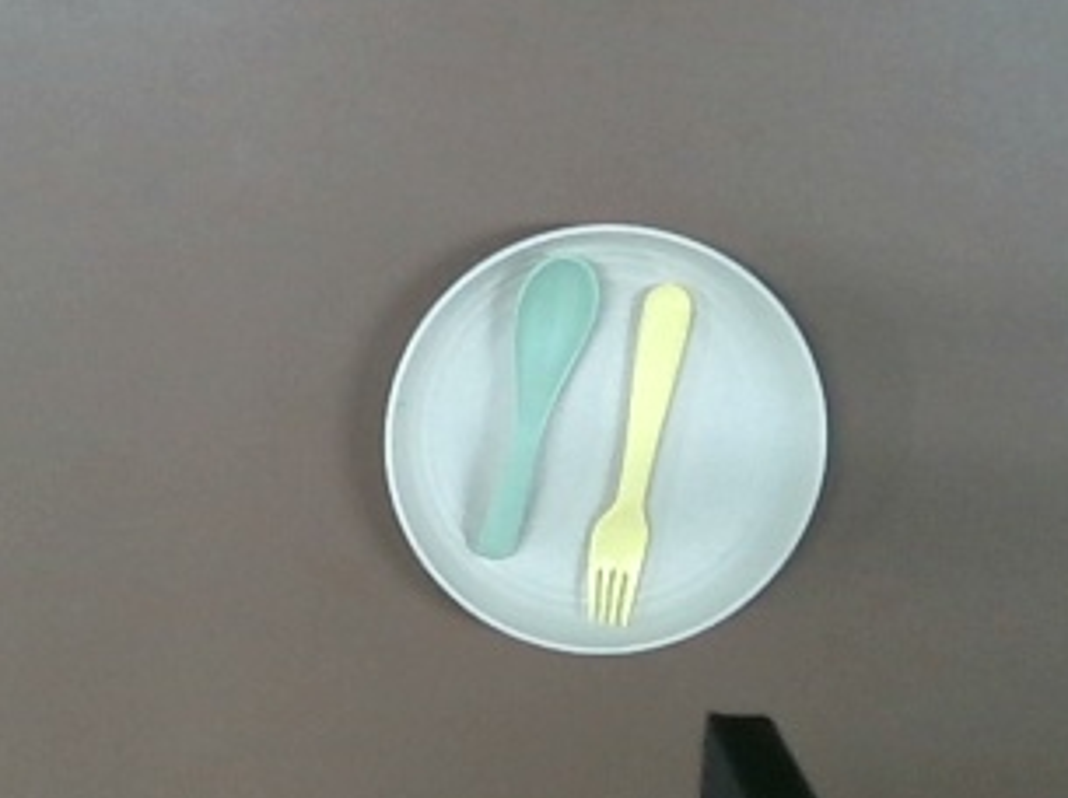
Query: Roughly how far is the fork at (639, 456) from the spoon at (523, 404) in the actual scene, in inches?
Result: 2
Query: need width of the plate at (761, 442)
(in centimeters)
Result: 20
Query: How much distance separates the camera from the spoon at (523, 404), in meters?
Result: 0.63
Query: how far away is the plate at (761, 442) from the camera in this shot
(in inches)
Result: 25
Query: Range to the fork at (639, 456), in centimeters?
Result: 63
